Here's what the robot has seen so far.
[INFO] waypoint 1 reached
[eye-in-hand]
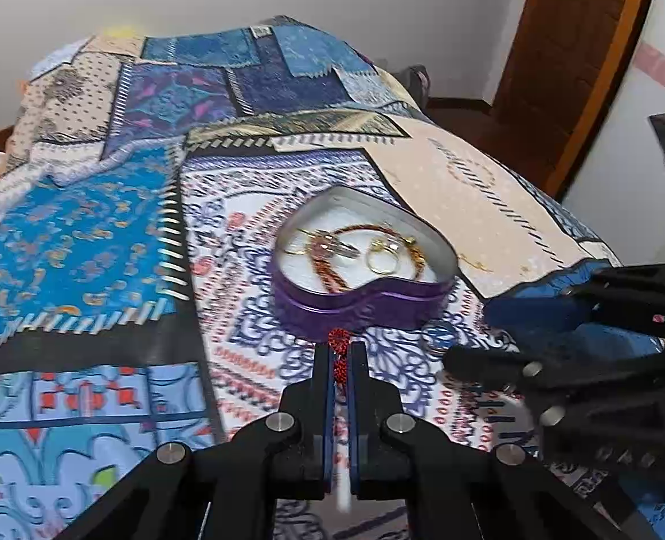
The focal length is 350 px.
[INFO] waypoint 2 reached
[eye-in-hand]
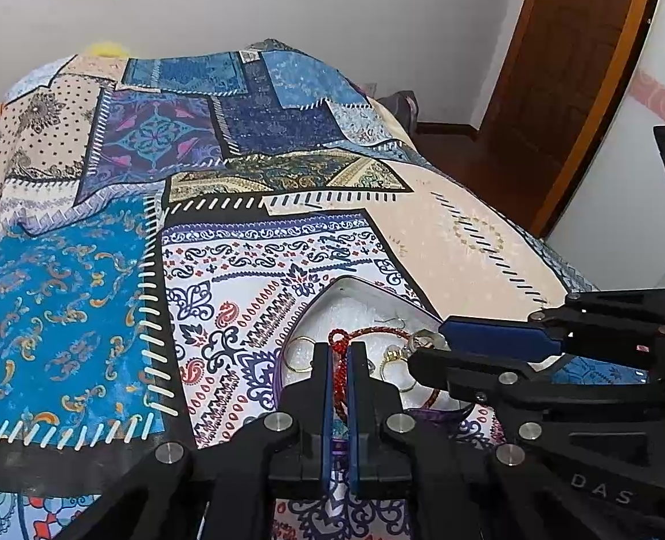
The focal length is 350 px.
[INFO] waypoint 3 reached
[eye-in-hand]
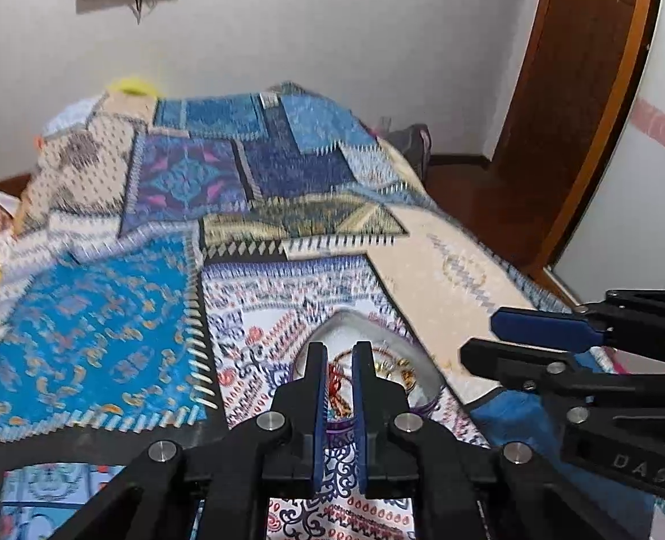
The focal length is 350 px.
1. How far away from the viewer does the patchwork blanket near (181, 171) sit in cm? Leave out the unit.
53.6
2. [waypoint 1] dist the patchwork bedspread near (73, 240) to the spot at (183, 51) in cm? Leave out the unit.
60.6
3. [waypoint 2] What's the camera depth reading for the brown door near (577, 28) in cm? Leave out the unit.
113.5
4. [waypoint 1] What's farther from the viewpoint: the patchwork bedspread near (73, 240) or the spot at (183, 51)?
spot at (183, 51)
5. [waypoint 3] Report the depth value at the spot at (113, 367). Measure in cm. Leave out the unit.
22.3
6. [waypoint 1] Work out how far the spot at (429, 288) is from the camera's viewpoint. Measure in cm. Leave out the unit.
16.7
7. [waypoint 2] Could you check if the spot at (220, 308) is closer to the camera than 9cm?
nope
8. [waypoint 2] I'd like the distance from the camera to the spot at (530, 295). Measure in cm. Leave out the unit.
26.2
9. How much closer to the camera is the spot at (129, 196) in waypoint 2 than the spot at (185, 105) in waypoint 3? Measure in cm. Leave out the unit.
42.0
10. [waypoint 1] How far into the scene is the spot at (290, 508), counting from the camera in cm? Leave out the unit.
12.2
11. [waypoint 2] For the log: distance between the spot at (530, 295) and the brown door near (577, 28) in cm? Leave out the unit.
186.2
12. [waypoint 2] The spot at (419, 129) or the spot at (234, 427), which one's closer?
spot at (234, 427)
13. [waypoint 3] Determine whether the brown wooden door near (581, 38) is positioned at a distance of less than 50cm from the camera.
nope
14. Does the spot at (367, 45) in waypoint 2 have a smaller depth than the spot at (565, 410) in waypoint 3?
nope
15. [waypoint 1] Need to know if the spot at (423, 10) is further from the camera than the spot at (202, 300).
yep
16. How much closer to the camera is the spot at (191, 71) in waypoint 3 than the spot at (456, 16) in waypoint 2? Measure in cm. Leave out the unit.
24.9
